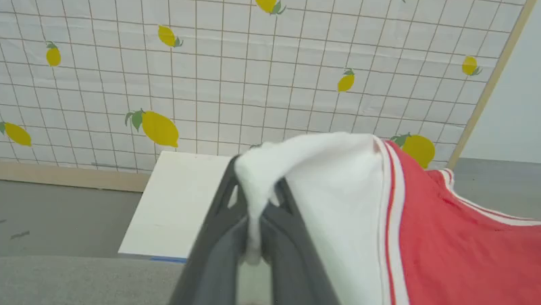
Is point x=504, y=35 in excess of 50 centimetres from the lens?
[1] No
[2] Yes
2
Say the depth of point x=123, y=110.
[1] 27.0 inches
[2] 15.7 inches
1
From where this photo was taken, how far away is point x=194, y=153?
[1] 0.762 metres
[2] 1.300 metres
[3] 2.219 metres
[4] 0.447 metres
1
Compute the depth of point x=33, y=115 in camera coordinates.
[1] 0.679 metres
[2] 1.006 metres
1
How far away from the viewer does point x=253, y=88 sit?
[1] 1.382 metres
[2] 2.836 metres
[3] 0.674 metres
3
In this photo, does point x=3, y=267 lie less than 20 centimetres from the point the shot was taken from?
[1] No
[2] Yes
1
